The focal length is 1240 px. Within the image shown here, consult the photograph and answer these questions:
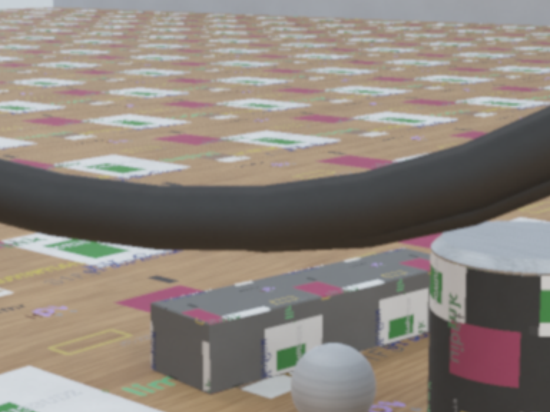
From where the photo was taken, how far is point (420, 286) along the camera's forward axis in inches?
28.13

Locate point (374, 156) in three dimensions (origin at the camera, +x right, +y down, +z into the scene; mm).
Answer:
(110, -55, 1368)

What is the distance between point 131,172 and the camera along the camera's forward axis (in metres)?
1.268

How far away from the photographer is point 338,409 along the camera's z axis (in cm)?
55.8

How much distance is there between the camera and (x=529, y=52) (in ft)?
9.427

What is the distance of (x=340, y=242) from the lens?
9.25 inches

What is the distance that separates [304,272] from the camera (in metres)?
0.714

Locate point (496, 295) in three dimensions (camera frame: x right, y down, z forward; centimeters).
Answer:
(8.0, 3.2, 44.6)

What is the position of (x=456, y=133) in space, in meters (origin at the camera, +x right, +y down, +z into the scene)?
(0.226, -0.090, 1.545)

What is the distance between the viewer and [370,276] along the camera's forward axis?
2.310 ft

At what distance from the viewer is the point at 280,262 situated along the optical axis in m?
0.893

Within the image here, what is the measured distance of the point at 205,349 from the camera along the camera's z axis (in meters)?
0.619
